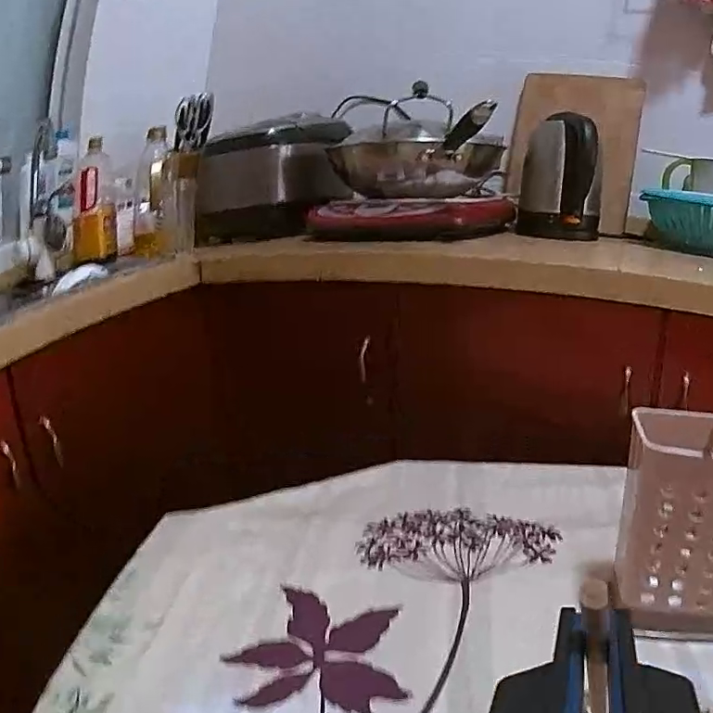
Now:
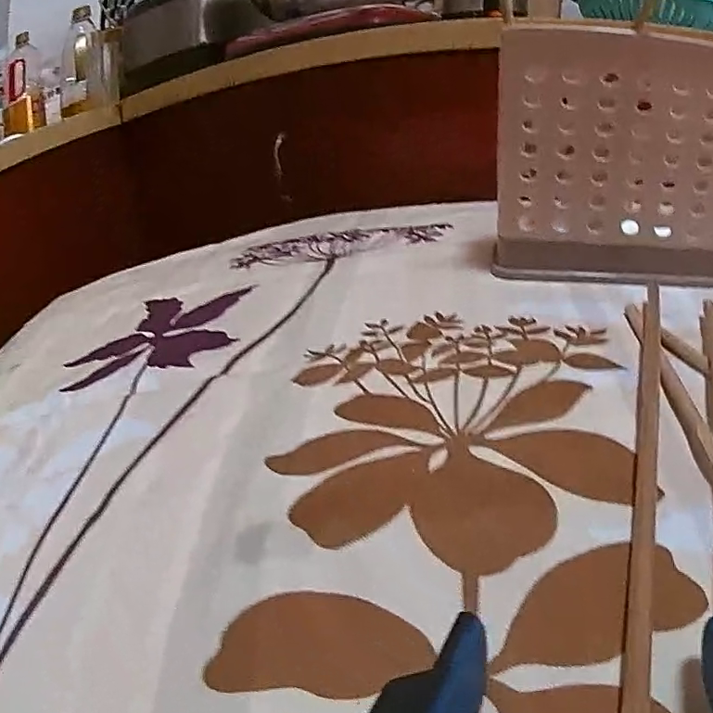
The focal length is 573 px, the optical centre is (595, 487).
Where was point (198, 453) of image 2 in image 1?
out of view
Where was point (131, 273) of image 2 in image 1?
[243, 512]
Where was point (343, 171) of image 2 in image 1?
[428, 391]
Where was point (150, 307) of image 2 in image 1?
[291, 598]
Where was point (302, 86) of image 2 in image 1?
[390, 297]
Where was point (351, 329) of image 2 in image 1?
hidden
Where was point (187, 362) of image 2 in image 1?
[369, 711]
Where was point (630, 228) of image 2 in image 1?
out of view
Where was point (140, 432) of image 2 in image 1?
out of view
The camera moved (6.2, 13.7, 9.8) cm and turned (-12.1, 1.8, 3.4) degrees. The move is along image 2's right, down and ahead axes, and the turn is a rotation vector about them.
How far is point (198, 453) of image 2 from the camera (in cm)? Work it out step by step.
In image 1: out of view, so can't triangulate
Depth by eye ≈ 17.4 cm
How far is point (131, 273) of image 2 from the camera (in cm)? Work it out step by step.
In image 1: (243, 512)
Lens distortion: too large to triangulate
Depth by eye ≈ 33.9 cm
